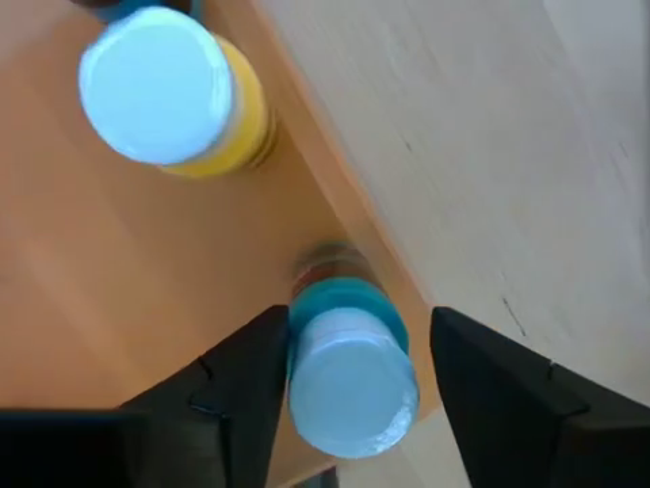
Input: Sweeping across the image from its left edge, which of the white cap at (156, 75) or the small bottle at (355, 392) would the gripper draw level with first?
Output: The white cap.
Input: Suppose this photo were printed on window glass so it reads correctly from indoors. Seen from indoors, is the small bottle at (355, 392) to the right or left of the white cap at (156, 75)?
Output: Right.
